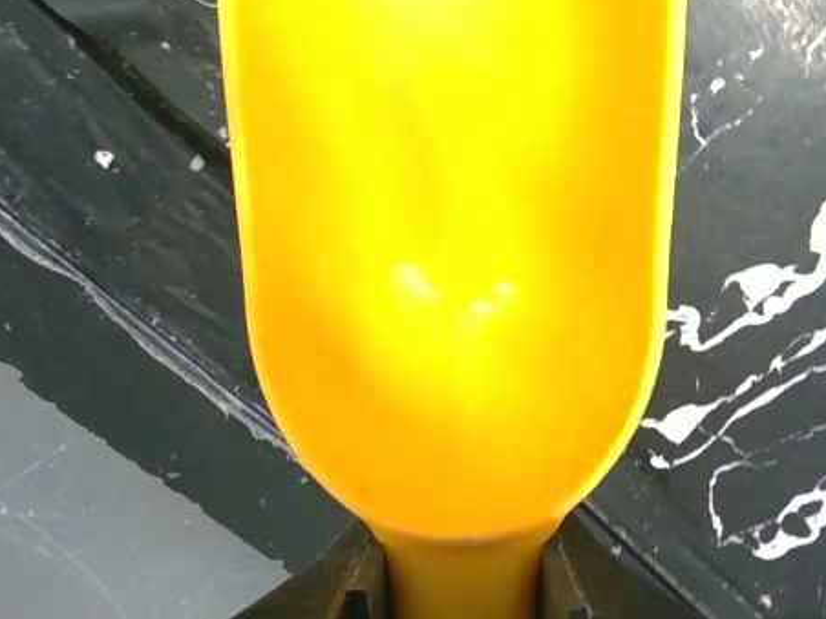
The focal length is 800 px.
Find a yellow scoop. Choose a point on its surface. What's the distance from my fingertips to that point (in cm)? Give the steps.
Where the fingertips would meet: pixel (468, 509), depth ~ 14.9 cm
Yellow scoop: pixel (452, 90), depth ~ 11.7 cm
Ahead = object depth - fingertip depth = 11.7 - 14.9 = -3.2 cm
Right of the fingertips ~ -0.2 cm
Down from the fingertips ~ -6.6 cm
Distance = sqrt(ahead**2 + right**2 + down**2) = sqrt((-3.2)**2 + (-0.2)**2 + (-6.6)**2) = 7.3 cm
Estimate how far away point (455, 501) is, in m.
0.11
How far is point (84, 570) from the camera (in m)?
0.35
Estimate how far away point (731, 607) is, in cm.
36.4
